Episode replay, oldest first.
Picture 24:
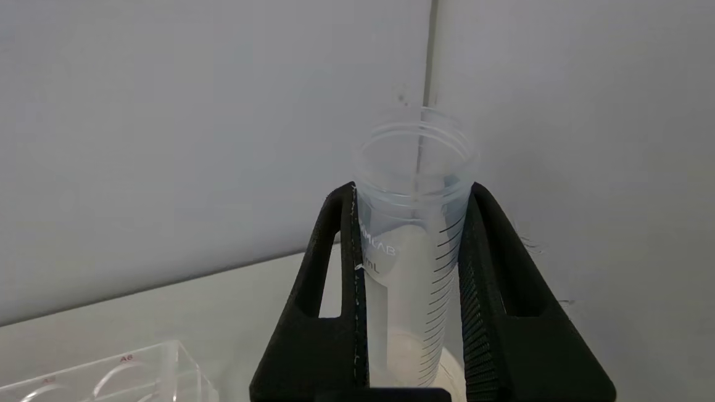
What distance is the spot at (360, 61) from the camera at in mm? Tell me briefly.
Roughly 268 millimetres.

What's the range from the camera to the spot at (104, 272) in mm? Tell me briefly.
Depth: 319 millimetres.

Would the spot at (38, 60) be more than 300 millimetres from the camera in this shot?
no

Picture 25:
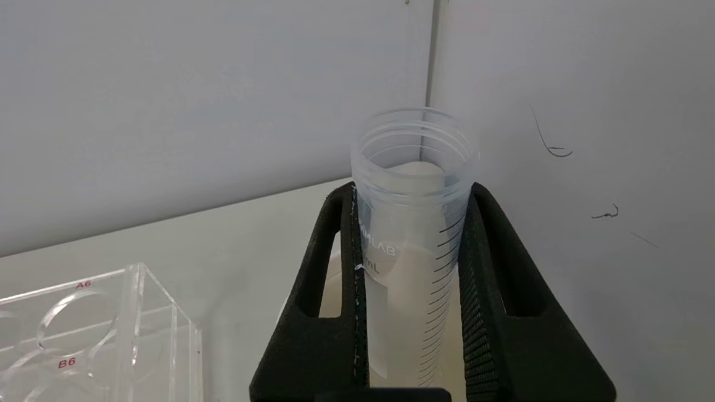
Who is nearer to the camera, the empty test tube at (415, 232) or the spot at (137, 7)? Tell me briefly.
The empty test tube at (415, 232) is the nearer one.

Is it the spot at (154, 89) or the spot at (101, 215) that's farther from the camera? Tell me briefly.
That would be the spot at (101, 215).

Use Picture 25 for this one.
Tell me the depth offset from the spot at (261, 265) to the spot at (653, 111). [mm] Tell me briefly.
Around -139 millimetres, I think.

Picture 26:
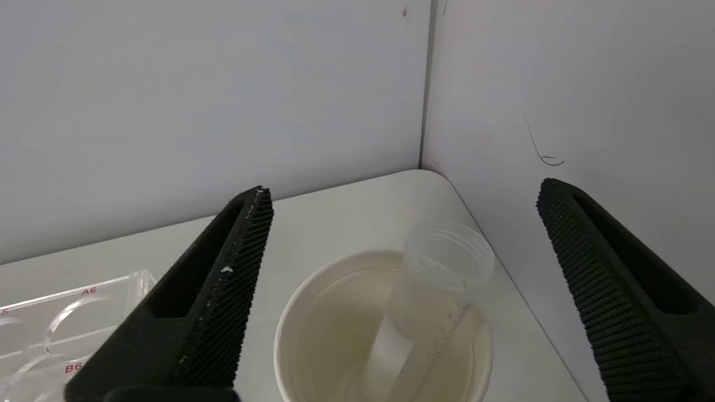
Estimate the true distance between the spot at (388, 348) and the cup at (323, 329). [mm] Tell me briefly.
Estimated: 27 millimetres.

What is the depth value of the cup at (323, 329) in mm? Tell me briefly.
Depth: 157 millimetres.

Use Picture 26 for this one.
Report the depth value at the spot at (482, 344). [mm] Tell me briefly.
Somewhere near 138 millimetres.

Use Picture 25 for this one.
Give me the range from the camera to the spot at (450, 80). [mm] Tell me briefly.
Somewhere near 274 millimetres.

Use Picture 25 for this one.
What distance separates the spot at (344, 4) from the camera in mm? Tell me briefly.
Close to 245 millimetres.

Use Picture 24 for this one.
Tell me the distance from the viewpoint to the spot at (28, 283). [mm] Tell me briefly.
305 millimetres.

